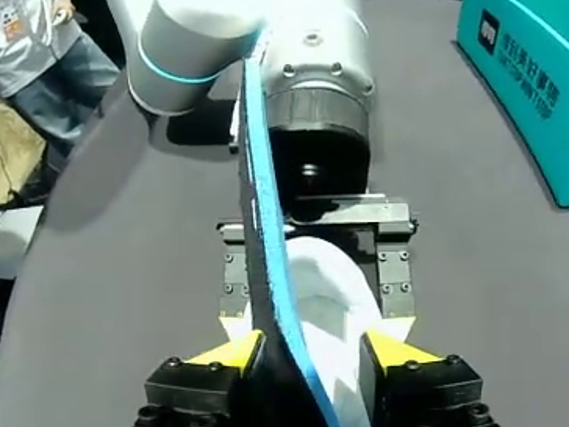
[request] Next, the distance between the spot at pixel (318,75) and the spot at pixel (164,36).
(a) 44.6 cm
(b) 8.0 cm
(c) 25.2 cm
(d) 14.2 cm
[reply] (d) 14.2 cm
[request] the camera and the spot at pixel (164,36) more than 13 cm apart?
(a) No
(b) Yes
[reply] (b) Yes
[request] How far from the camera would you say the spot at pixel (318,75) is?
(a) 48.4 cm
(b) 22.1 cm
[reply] (b) 22.1 cm
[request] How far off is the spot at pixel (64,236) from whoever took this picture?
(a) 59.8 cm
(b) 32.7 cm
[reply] (b) 32.7 cm
